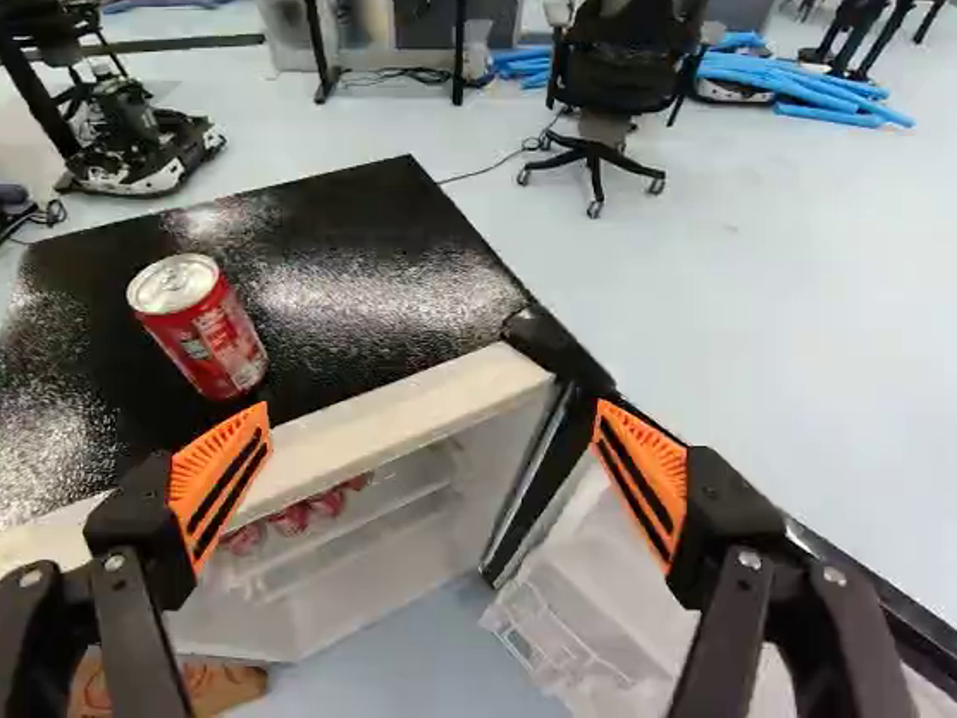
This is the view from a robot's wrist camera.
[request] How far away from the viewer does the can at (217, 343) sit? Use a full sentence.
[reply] The can at (217, 343) sits 277 mm from the camera.
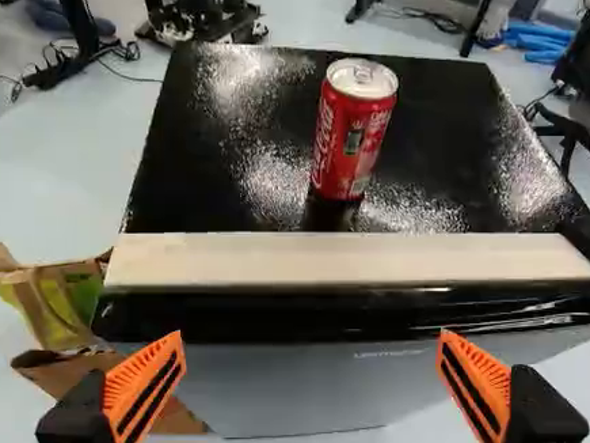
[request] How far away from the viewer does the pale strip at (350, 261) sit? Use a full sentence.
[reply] The pale strip at (350, 261) sits 277 mm from the camera.
